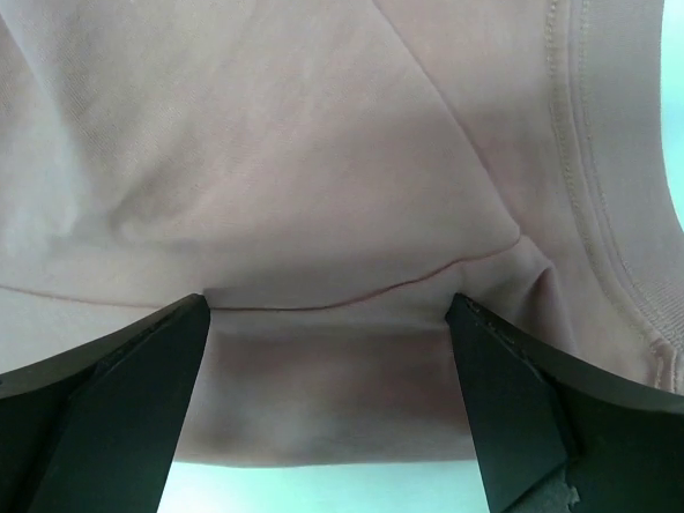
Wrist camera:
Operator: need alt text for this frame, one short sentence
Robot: Two dark gripper fingers over a folded pinkish-grey garment on a pale green surface.
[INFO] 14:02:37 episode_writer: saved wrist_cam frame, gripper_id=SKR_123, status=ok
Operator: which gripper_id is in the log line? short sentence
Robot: The gripper_id is SKR_123.
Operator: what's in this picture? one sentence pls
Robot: A wrist-camera view of a soft, pinkish-taupe piece of clothing with visible seams and a stitched band at the right, lying on a pale mint surface with two dark gripper fingers reaching in from the lower corners.
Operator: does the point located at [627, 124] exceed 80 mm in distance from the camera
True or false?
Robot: true
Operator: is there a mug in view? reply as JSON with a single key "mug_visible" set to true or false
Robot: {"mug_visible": false}
